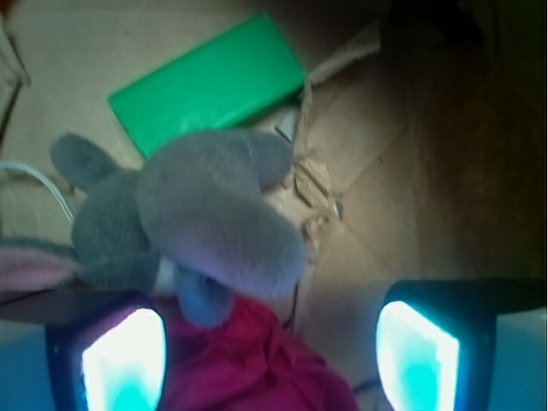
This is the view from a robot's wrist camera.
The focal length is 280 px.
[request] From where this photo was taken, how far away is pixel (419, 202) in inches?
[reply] 4.5
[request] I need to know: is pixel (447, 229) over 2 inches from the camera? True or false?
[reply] True.
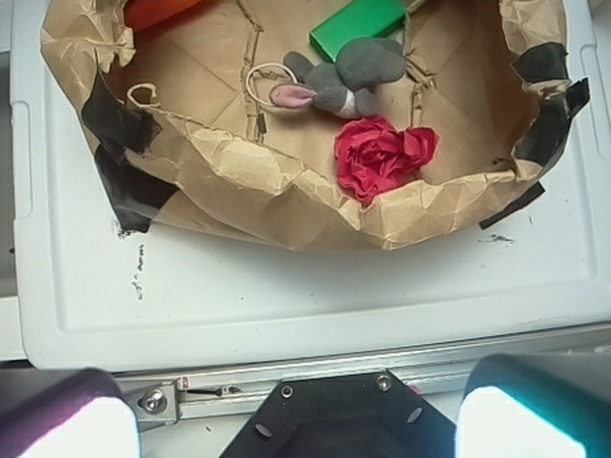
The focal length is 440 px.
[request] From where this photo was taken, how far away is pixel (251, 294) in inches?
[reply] 11.2
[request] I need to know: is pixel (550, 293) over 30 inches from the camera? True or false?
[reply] False.
